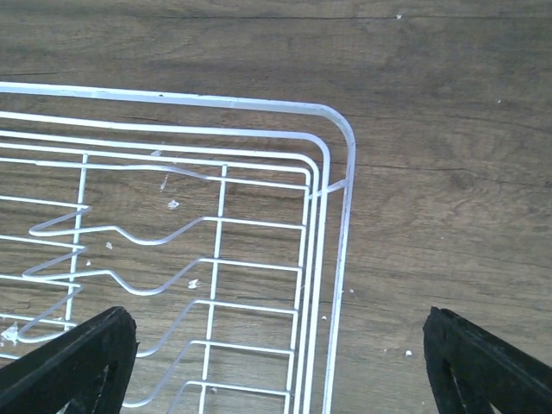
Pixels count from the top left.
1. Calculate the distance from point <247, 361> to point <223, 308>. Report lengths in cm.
4.6 cm.
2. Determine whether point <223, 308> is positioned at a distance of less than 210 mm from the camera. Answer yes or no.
No.
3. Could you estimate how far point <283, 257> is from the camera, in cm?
26.8 cm.
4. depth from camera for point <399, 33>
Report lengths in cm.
27.0 cm.
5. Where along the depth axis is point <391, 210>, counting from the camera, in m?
0.265 m.
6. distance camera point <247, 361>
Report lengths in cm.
26.6 cm.
